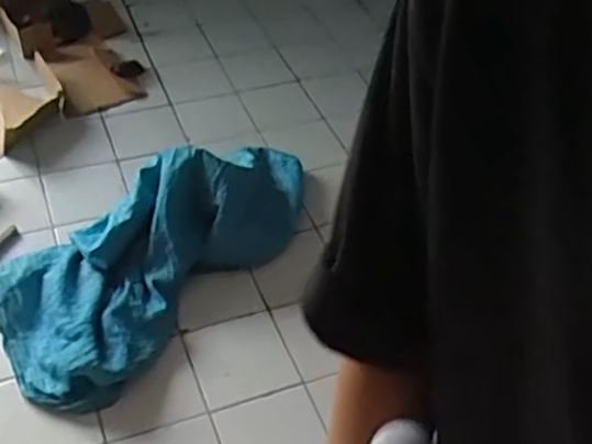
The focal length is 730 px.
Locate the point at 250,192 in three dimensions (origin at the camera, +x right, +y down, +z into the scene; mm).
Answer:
(-106, -68, 1709)

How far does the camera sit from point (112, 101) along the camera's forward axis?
6.828 feet

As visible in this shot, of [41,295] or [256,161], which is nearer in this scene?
[41,295]

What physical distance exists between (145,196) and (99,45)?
2.852 feet

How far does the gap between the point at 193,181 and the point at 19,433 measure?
631mm

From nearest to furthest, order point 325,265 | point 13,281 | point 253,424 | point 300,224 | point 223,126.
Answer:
point 325,265 → point 253,424 → point 13,281 → point 300,224 → point 223,126

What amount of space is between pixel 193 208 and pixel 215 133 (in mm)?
490

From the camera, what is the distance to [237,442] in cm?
137.2

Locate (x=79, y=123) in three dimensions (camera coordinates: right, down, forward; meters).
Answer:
(-0.595, -0.270, 1.992)

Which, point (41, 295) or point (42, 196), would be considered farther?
point (42, 196)

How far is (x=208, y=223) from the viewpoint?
164.2cm

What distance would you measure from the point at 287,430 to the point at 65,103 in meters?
1.148

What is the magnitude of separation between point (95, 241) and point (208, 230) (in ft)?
0.815

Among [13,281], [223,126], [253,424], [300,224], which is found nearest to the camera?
[253,424]

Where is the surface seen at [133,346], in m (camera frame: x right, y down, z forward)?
(-0.322, 0.247, 1.438)

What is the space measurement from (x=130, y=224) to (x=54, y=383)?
38.1 cm

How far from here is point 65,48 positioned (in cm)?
224.8

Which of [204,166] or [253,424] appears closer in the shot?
[253,424]

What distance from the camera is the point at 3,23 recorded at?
7.222ft

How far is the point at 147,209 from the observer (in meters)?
1.599

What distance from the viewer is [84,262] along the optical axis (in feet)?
5.127

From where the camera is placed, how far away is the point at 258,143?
6.750 feet

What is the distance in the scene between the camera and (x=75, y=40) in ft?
7.506
